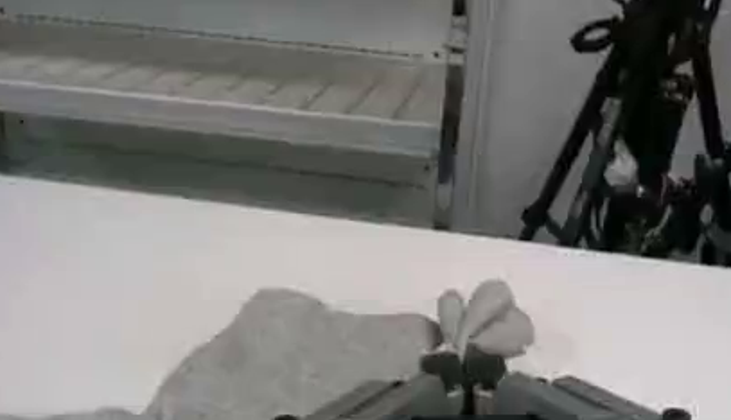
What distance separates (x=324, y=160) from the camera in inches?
44.36

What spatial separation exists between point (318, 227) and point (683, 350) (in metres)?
0.188

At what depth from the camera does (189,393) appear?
0.208 meters

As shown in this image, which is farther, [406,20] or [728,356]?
[406,20]

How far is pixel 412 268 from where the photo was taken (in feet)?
0.941

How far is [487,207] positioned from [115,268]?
954mm

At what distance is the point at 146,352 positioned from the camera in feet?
0.753

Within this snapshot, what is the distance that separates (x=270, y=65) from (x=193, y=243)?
0.709 m

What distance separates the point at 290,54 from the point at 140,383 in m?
0.886

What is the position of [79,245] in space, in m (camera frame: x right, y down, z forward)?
(-0.135, 0.017, 0.304)

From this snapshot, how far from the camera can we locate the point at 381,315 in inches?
9.58

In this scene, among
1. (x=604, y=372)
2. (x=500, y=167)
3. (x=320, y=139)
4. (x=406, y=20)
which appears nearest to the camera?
(x=604, y=372)

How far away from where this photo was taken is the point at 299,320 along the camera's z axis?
0.243 m

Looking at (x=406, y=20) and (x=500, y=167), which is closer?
(x=406, y=20)

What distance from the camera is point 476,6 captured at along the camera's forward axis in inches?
37.28

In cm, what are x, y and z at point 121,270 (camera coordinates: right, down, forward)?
(-10.9, 2.8, 28.3)

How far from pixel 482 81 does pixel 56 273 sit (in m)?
0.827

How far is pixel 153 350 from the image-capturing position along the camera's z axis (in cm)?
23.0

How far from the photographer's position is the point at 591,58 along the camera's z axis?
102.0 centimetres

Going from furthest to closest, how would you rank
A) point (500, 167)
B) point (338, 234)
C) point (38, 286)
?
1. point (500, 167)
2. point (338, 234)
3. point (38, 286)

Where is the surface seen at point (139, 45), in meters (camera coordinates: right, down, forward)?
(-0.366, -0.268, 1.047)

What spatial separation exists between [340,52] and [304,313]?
2.838 feet

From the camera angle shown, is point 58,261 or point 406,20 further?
point 406,20
